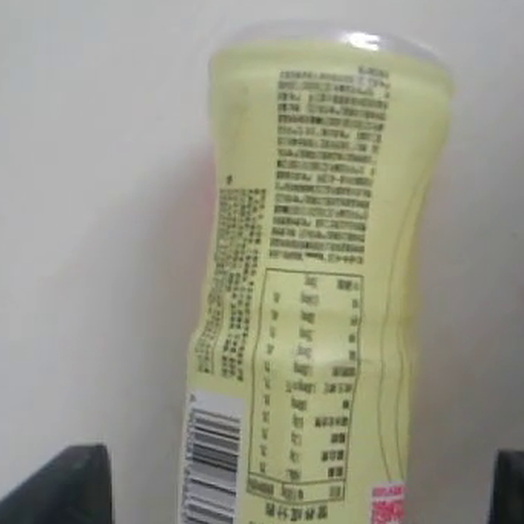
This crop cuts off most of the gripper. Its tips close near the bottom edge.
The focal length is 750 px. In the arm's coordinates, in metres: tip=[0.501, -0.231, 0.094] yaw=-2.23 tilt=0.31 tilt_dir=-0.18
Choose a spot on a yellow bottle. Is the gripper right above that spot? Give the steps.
Yellow bottle: at (304, 354)
Where the gripper would land: (343, 418)
Offset right in the image ≈ -0.009 m
Offset up in the image ≈ 0.015 m
Image right, in the arm's axes = (cos(yaw), sin(yaw)) = (cos(-2.23), sin(-2.23)) = (-0.612, -0.790)
Image up, in the arm's axes = (-sin(yaw), cos(yaw)) = (0.790, -0.612)
Move = offset right × image right + offset up × image up = -0.009 × (-0.612, -0.790) + 0.015 × (0.790, -0.612) = (0.017, -0.002) m
Target = tip + move = (0.501, -0.231) + (0.017, -0.002) = (0.518, -0.233) m
Distance to move = √(0.017² + (-0.002)²) = 0.017 m
Lined up (within 0.02 m)? 0.017 < 0.02, so yes
